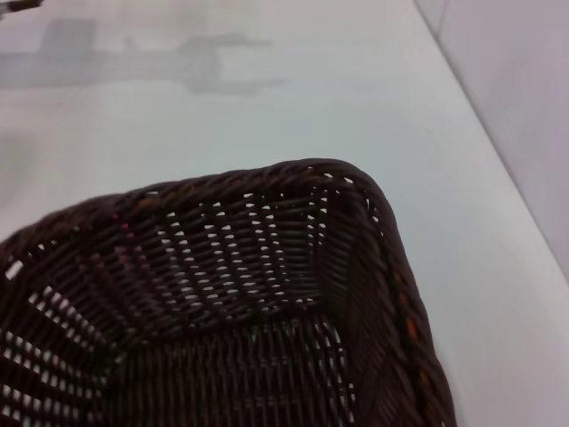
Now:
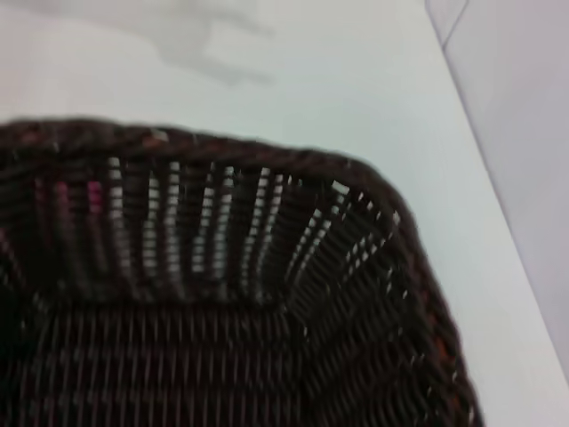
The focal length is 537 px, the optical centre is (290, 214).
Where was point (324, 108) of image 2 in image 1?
[334, 118]
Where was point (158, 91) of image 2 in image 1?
[187, 136]
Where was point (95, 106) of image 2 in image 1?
[138, 160]
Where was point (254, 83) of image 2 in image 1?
[268, 110]
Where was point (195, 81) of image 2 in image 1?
[216, 120]
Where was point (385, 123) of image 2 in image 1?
[392, 120]
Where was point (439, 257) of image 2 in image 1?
[459, 232]
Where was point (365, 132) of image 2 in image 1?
[375, 132]
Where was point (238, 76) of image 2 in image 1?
[253, 107]
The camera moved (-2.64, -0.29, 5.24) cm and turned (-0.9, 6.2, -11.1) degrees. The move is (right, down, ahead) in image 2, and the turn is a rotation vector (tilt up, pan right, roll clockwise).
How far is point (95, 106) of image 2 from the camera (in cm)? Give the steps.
Match in image 1: (138, 160)
Lens distortion: small
Corrected for the turn = (138, 160) rotated by (0.9, -6.2, 11.1) degrees = (88, 114)
Shift in y = 114 - 106 = 8 px, too small to triangulate
Depth by eye ≈ 42.8 cm
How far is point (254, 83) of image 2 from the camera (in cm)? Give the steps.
Match in image 1: (268, 110)
Lens distortion: small
Corrected for the turn = (268, 110) rotated by (0.9, -6.2, 11.1) degrees = (231, 92)
Shift in x = 231 - 254 = -23 px
Pixels from centre = 231 - 290 = -59 px
Depth = (focal length · move right - pixels from centre · move ahead) / shift = (537 · (-2.64) - (-59) · 5.24) / (-23) = (-1417.68 - (-309.16)) / (-23) = -1108.52 / (-23) = 48.2 cm
